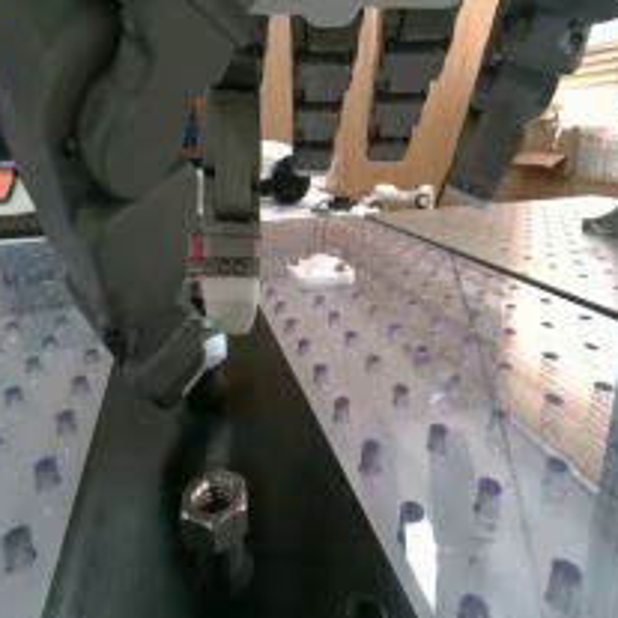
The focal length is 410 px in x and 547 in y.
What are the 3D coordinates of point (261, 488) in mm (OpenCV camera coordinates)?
(-12, 34, 104)

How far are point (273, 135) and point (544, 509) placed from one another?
8.530ft

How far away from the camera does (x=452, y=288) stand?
0.27 m

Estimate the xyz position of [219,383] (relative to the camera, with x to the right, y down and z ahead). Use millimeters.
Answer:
(-31, 20, 144)

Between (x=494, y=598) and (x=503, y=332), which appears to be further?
(x=503, y=332)

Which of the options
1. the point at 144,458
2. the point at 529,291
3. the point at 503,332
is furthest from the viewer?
the point at 529,291

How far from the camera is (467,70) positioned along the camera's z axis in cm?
293.4

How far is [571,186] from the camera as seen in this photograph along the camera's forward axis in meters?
2.56

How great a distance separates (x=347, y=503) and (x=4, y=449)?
0.12 metres

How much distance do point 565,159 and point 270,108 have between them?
1871 millimetres

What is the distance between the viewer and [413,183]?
9.699 feet

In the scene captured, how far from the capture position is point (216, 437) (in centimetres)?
12.2

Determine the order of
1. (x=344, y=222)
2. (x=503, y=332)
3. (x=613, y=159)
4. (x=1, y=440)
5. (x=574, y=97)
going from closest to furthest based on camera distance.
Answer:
(x=1, y=440), (x=503, y=332), (x=344, y=222), (x=613, y=159), (x=574, y=97)

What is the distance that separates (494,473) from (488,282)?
0.573 feet

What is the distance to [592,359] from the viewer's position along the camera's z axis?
6.99 inches

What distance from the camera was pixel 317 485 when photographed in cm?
10.5

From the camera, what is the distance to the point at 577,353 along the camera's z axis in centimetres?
18.3

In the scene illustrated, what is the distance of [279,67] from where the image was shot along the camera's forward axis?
97.53 inches

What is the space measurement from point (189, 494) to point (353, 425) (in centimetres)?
7.2

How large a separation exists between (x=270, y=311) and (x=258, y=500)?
0.457 feet

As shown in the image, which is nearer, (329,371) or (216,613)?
(216,613)

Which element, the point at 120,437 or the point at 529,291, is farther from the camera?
the point at 529,291

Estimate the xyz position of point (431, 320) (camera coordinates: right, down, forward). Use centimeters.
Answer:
(6.5, 0.5, 21.8)
